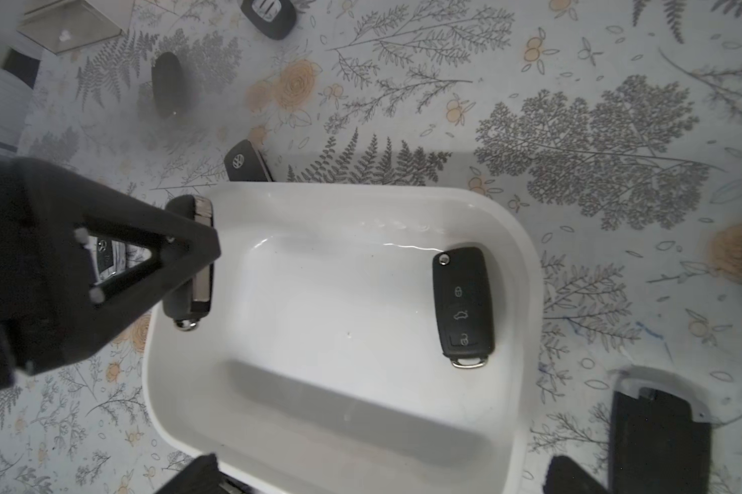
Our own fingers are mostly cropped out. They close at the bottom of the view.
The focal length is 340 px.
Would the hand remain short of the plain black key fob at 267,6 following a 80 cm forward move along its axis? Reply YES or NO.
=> NO
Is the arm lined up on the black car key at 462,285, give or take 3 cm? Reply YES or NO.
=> NO
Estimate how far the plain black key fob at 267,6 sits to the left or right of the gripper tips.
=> 10.9 cm to the left
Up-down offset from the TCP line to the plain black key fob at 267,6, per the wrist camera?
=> 16.1 cm up
